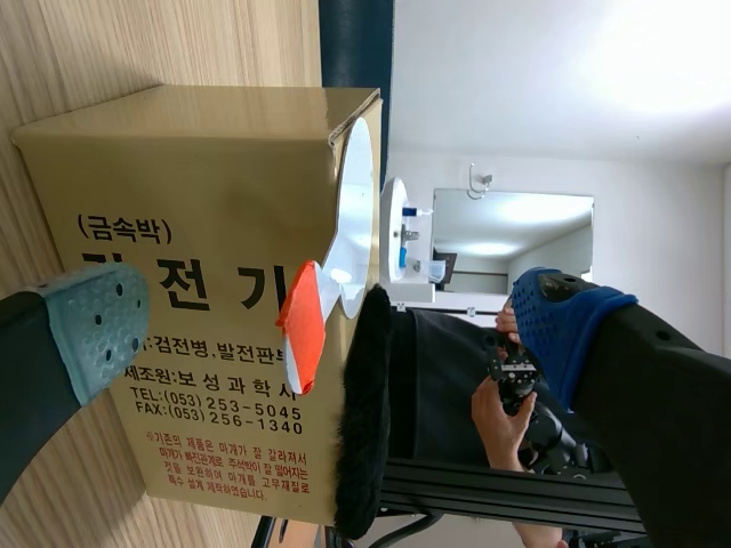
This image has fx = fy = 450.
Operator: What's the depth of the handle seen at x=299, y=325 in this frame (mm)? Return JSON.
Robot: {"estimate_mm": 92}
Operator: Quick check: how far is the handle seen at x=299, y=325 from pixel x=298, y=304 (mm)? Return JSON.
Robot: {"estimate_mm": 5}
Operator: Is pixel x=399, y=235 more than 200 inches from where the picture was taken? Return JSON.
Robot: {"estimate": false}
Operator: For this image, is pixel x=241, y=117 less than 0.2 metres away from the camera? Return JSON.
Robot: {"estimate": true}
